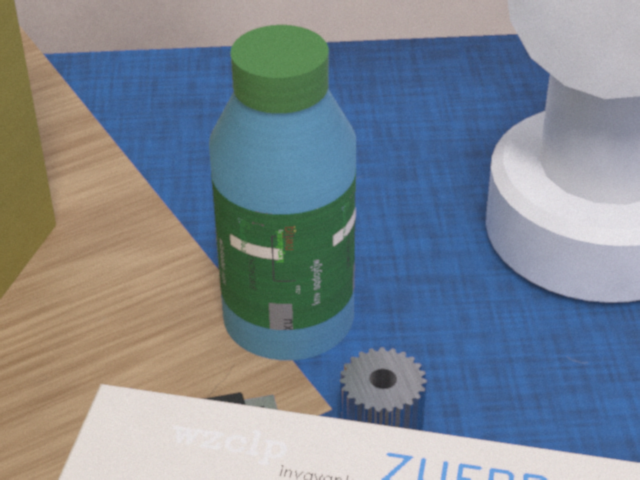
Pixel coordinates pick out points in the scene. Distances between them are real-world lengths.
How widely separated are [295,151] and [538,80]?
216 mm

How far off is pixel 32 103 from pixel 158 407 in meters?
0.16

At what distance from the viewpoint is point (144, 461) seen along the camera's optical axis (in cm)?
34.3

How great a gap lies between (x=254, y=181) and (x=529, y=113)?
0.20 metres

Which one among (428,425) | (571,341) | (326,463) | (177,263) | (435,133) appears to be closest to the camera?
(326,463)

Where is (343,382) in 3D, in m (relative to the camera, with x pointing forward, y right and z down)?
(0.412, 0.008, 0.046)

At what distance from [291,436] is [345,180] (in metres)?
0.10

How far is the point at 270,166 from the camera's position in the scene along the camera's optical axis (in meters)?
0.40

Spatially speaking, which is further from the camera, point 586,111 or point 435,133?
point 435,133

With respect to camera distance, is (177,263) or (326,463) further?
(177,263)

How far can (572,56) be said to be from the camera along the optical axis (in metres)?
0.42

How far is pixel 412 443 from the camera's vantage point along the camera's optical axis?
0.35m

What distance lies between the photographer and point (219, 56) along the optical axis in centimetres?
59.7

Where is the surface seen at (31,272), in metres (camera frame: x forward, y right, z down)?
(0.486, -0.109, 0.012)

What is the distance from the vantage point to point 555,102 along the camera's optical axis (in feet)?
1.48

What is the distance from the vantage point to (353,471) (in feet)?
1.12

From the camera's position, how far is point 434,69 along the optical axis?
1.928ft

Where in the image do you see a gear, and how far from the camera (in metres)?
[383, 390], 0.410 metres
